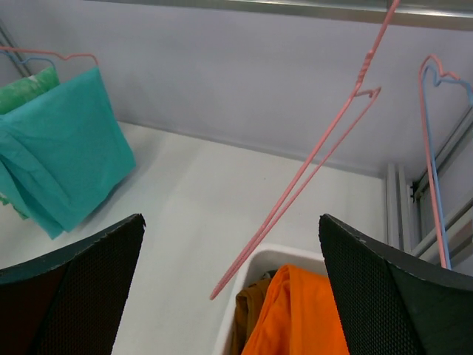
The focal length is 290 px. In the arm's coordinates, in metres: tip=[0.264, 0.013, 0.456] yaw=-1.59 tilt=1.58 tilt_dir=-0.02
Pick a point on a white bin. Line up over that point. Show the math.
White bin: at (270, 257)
Spot straight below the gripper: (240, 342)
Offset right in the image ≈ 0.047 m
Offset up in the image ≈ 0.117 m
Image right, in the arm's axes = (cos(yaw), sin(yaw)) = (cos(-1.59), sin(-1.59)) = (-0.019, -1.000)
Image up, in the arm's axes = (-sin(yaw), cos(yaw)) = (1.000, -0.019)
Move = offset right · image right + offset up · image up = 0.047 · (-0.019, -1.000) + 0.117 · (1.000, -0.019) = (0.116, -0.049) m
New position = tip + move = (0.264, 0.013) + (0.116, -0.049) = (0.380, -0.036) m
Length of the move = √(0.116² + (-0.049)²) = 0.126 m
Lined up already (within 0.02 m)? 0.126 ≥ 0.02, so no
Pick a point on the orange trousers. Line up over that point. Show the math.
Orange trousers: at (298, 323)
Spot straight below the gripper: (240, 342)
Offset right in the image ≈ 0.062 m
Offset up in the image ≈ 0.000 m
Image right, in the arm's axes = (cos(yaw), sin(yaw)) = (cos(-1.59), sin(-1.59)) = (-0.019, -1.000)
Image up, in the arm's axes = (-sin(yaw), cos(yaw)) = (1.000, -0.019)
Move = offset right · image right + offset up · image up = 0.062 · (-0.019, -1.000) + 0.000 · (1.000, -0.019) = (-0.001, -0.062) m
New position = tip + move = (0.264, 0.013) + (-0.001, -0.062) = (0.263, -0.049) m
Length of the move = √((-0.001)² + (-0.062)²) = 0.062 m
Lined up already (within 0.02 m)? 0.062 ≥ 0.02, so no
